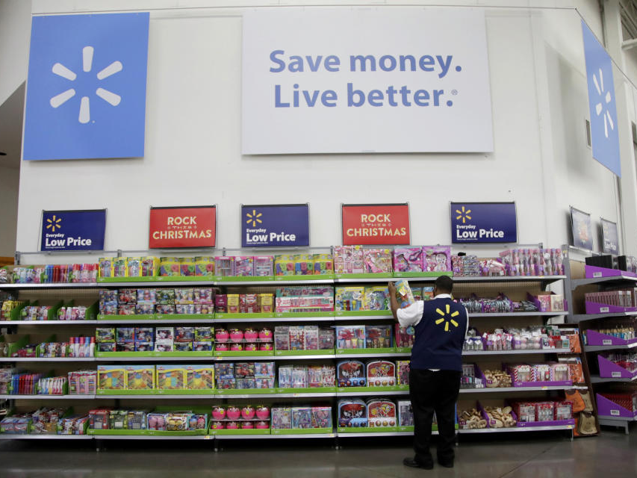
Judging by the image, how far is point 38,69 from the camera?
226 inches

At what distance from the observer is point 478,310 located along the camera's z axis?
4883 millimetres

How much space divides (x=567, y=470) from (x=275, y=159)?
14.6 feet

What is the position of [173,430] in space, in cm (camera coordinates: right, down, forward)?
(-152, 202, 469)

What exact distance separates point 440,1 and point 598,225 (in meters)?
4.16

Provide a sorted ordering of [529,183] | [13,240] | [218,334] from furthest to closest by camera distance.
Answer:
[13,240]
[529,183]
[218,334]

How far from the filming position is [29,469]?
4258mm

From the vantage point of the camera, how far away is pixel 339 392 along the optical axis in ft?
15.3

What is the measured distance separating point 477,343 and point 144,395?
3.60 metres

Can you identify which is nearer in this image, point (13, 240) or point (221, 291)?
point (221, 291)

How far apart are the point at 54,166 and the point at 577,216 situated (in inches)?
275

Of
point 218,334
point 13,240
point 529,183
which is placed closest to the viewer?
point 218,334

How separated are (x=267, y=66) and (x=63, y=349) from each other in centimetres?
410

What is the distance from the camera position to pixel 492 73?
5.85 metres

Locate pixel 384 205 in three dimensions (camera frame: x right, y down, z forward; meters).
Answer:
(0.81, -0.42, 5.49)

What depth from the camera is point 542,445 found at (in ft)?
15.4

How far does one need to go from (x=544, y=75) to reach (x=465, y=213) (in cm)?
220

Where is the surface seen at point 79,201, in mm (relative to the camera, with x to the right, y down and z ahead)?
(-3019, -476, 5625)

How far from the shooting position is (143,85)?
5.66m

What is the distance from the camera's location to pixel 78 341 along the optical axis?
195 inches

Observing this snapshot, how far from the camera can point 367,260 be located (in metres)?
4.96

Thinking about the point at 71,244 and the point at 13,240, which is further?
the point at 13,240
